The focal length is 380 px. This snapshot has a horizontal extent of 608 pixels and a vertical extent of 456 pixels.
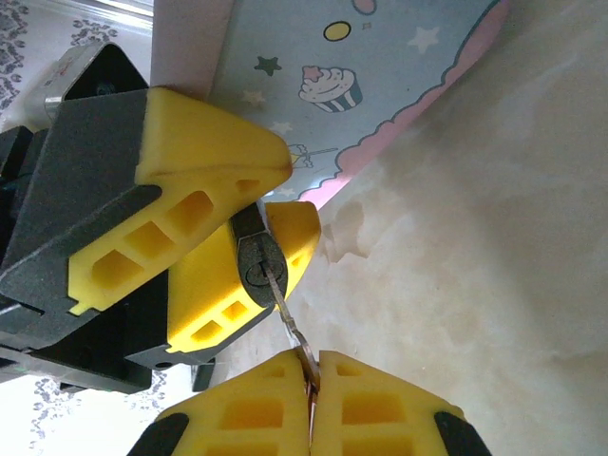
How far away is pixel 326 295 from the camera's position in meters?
0.187

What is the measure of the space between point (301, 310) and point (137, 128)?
0.148 metres

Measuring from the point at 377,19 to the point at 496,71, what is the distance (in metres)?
0.039

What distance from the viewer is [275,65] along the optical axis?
96mm

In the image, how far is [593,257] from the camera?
7.7 cm

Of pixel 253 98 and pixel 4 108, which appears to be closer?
pixel 253 98

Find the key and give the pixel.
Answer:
[290,318]

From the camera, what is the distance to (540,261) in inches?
3.43

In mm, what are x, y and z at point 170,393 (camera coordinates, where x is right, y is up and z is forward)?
(-245, -296, 680)

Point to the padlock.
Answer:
[255,261]

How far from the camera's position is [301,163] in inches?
5.25

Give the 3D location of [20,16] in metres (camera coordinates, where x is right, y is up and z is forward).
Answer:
(-0.475, 0.361, 0.621)

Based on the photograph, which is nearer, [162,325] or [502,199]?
[502,199]

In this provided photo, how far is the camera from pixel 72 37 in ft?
2.132

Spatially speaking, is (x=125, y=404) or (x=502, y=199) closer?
(x=502, y=199)

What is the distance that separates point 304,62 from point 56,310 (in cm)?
8.5

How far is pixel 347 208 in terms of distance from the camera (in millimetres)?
174

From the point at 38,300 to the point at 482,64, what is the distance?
130mm

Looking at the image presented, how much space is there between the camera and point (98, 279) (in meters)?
0.087
